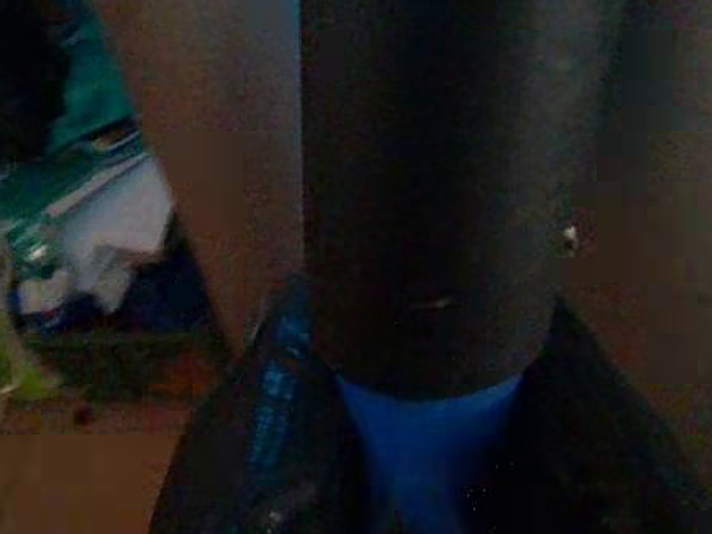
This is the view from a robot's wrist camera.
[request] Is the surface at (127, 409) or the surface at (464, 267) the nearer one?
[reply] the surface at (464, 267)
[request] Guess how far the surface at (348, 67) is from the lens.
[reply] 5 cm, roughly.
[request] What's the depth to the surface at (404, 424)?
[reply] Around 6 cm.
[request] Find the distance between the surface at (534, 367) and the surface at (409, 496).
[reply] Close to 2 cm.
